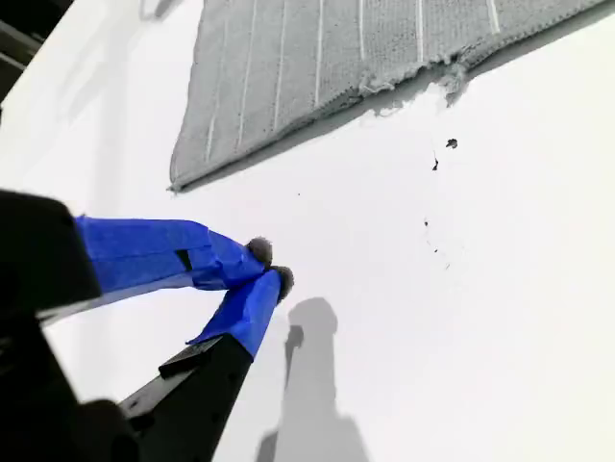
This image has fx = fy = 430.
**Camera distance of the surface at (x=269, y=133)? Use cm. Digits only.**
19.1

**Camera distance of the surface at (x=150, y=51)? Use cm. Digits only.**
33.6

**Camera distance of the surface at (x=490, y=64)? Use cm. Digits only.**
13.5

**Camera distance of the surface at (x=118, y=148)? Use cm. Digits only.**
31.8

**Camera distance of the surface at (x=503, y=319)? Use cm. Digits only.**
11.0

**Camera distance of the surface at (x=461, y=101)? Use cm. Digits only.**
13.7

